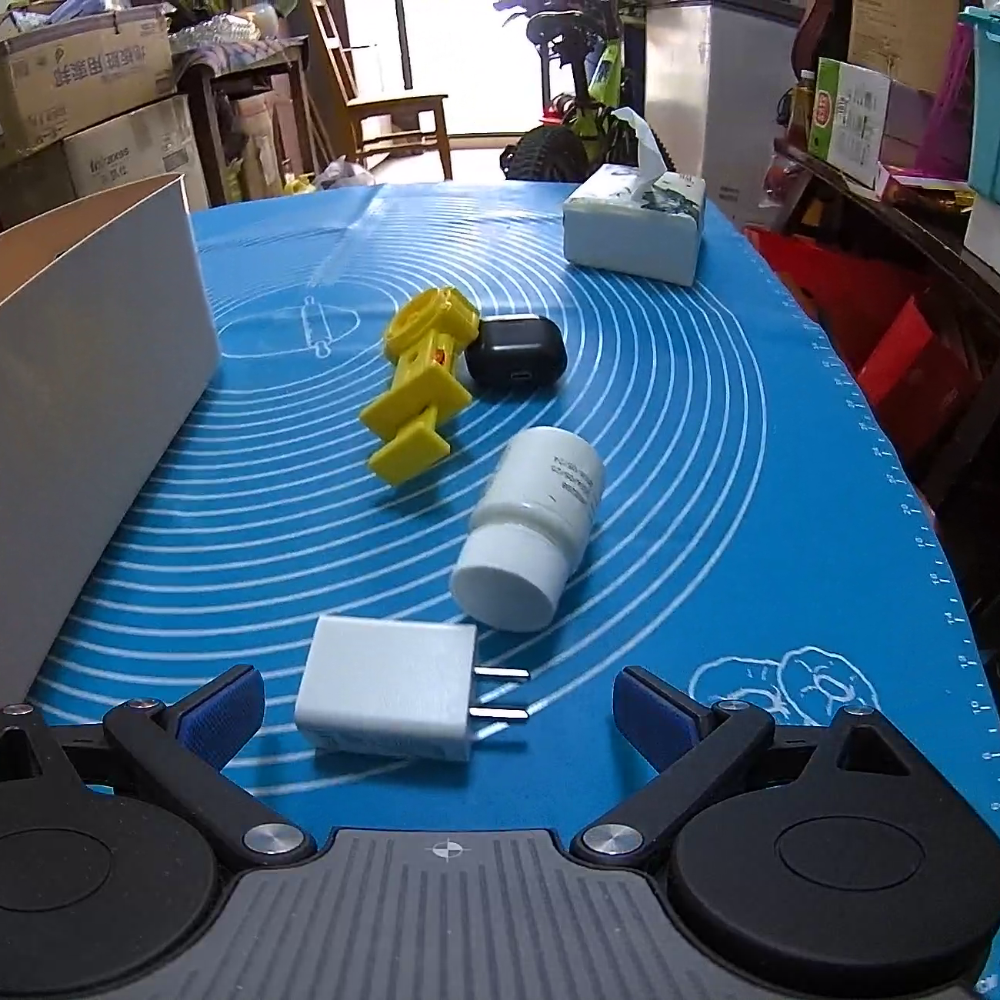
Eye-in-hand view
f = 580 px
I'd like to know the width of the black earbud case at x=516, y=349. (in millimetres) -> 46 mm
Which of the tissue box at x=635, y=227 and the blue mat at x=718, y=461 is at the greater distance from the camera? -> The tissue box
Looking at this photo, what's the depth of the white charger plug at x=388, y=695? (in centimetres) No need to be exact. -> 14 cm
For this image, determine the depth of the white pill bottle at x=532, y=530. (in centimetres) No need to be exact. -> 16 cm
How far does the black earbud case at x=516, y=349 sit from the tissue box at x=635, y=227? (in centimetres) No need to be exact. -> 16 cm
